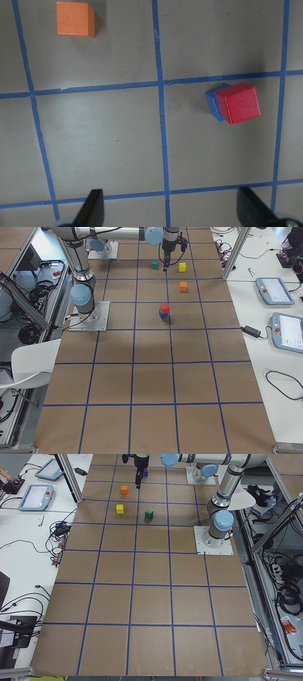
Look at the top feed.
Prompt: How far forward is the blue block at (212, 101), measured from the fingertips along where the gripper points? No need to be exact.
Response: 23 centimetres

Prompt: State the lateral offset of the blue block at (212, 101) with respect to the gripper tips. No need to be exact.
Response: 9 centimetres right

